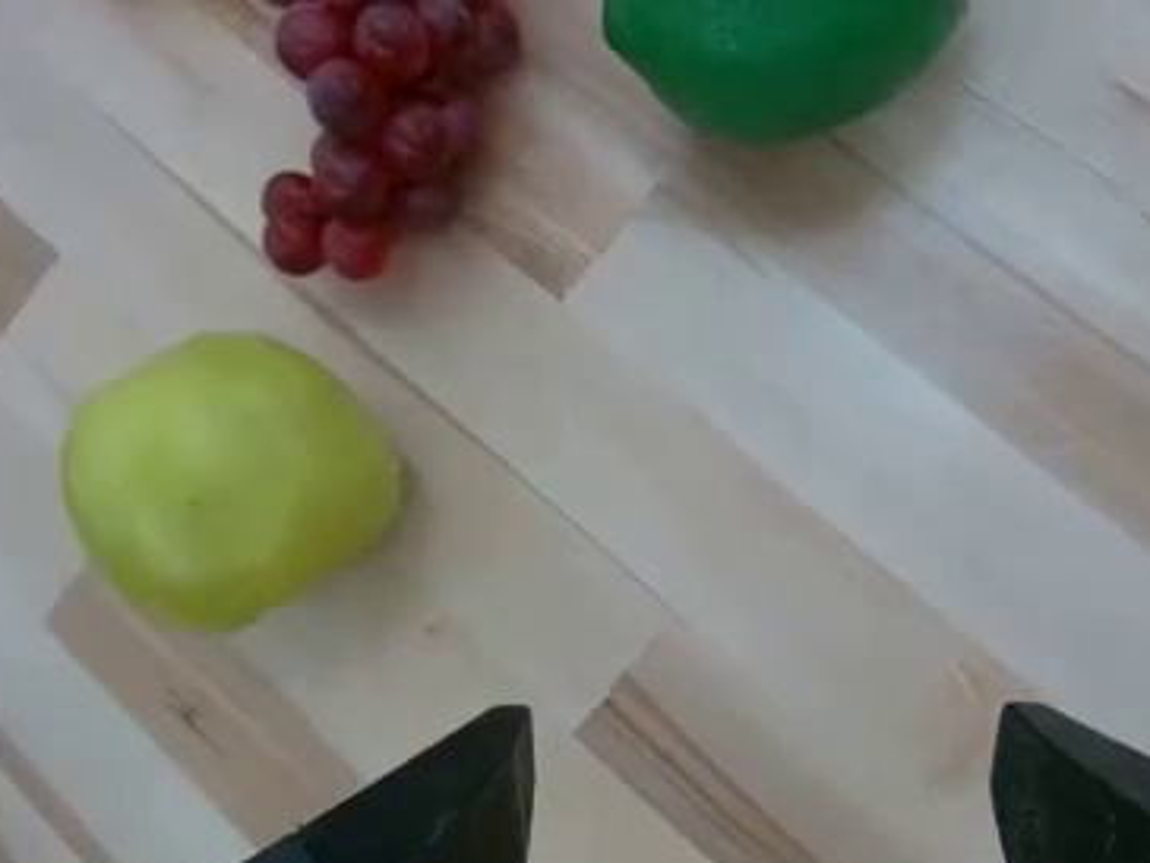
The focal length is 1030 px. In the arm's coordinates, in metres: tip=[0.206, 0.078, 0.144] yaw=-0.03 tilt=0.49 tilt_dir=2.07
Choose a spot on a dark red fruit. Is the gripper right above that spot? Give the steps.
Dark red fruit: pixel (349, 99)
Where the gripper would land: (880, 688)
Gap right in the picture ≈ -0.123 m
Gap up in the picture ≈ 0.144 m
Picture right, in the arm's axes = (cos(yaw), sin(yaw)) = (cos(-0.03), sin(-0.03)) = (1.000, -0.030)
Picture up, in the arm's axes = (-sin(yaw), cos(yaw)) = (0.030, 1.000)
Move = gap right × picture right + gap up × picture up = -0.123 × (1.000, -0.030) + 0.144 × (0.030, 1.000) = (-0.119, 0.148) m
Goal = tip + move = (0.206, 0.078) + (-0.119, 0.148) = (0.087, 0.226) m
Distance to move = √((-0.119)² + 0.148²) = 0.190 m
Lined up (within 0.02 m)? 0.190 ≥ 0.02, so no
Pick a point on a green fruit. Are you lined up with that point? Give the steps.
Green fruit: pixel (229, 456)
Where the gripper would land: (880, 688)
Gap right in the picture ≈ -0.143 m
Gap up in the picture ≈ 0.054 m
Picture right, in the arm's axes = (cos(yaw), sin(yaw)) = (cos(-0.03), sin(-0.03)) = (1.000, -0.030)
Picture up, in the arm's axes = (-sin(yaw), cos(yaw)) = (0.030, 1.000)
Move = gap right × picture right + gap up × picture up = -0.143 × (1.000, -0.030) + 0.054 × (0.030, 1.000) = (-0.141, 0.058) m
Goal = tip + move = (0.206, 0.078) + (-0.141, 0.058) = (0.065, 0.136) m
Distance to move = √((-0.141)² + 0.058²) = 0.152 m
Lined up (within 0.02 m)? 0.152 ≥ 0.02, so no
